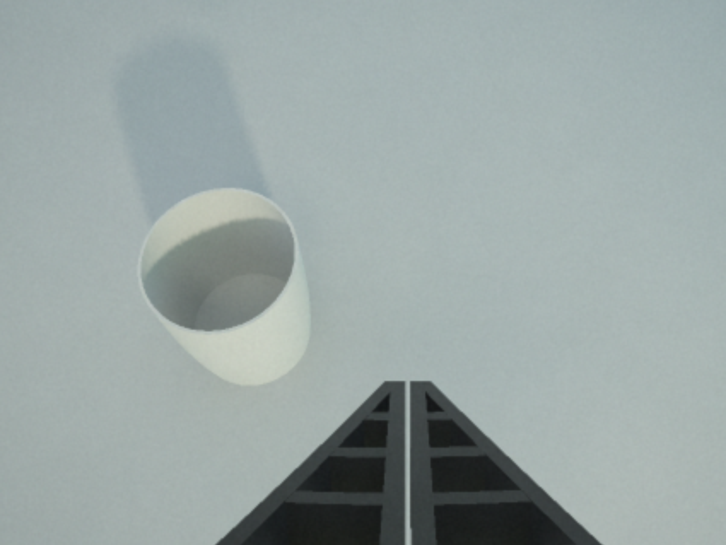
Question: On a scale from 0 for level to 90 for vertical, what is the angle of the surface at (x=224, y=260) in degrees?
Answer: 85

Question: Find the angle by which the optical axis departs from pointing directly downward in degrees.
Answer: 28

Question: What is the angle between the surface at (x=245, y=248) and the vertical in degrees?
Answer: 4

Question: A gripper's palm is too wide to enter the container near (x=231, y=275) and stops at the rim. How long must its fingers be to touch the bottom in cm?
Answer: 6.3

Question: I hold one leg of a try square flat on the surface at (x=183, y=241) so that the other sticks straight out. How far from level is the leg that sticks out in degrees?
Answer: 1

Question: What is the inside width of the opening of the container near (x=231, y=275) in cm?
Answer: 5.9

